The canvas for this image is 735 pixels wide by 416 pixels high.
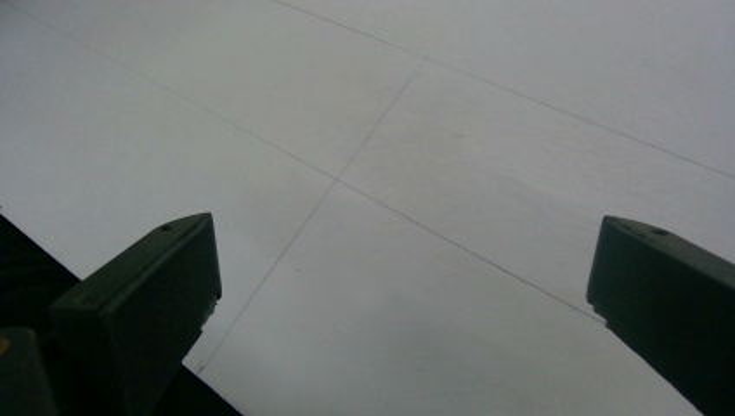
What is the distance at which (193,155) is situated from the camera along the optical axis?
0.686 ft

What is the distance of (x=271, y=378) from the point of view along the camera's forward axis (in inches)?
6.32

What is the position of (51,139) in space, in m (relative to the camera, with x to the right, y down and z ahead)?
(-0.189, -0.041, 0.223)

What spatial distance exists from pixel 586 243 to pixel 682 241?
100mm

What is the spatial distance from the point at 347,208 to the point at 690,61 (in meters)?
0.200

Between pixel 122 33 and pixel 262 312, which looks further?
pixel 122 33

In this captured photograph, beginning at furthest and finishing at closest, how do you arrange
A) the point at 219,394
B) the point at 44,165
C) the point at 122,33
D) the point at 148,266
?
the point at 122,33
the point at 44,165
the point at 219,394
the point at 148,266

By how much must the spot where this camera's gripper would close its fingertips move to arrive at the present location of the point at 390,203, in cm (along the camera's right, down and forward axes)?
(0.3, -0.8, 7.4)

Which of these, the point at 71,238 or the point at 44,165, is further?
the point at 44,165

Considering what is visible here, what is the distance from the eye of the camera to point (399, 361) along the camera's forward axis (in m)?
0.159

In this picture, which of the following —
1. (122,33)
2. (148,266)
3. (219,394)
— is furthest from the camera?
(122,33)

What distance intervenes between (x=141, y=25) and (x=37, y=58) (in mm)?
72

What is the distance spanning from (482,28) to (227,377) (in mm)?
231

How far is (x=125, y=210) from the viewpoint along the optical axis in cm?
19.9

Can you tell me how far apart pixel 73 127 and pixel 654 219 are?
0.318 m

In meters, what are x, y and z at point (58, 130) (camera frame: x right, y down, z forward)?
(-0.186, -0.046, 0.225)

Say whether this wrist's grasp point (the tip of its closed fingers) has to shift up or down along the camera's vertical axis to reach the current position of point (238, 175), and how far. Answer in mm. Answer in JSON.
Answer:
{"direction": "up", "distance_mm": 23}

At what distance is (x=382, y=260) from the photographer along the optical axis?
176 millimetres

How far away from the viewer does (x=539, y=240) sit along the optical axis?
172mm

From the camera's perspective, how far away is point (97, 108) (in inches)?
9.04

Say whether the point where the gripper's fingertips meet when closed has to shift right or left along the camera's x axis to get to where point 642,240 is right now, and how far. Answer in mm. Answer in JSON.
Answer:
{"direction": "right", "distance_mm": 48}

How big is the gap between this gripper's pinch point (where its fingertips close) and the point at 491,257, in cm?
7.8

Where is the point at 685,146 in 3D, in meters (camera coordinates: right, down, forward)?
(0.156, -0.030, 0.183)

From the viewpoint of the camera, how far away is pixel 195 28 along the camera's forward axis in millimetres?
249

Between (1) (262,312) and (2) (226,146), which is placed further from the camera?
(2) (226,146)

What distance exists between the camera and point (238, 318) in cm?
17.2

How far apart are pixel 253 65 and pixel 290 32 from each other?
3.3cm
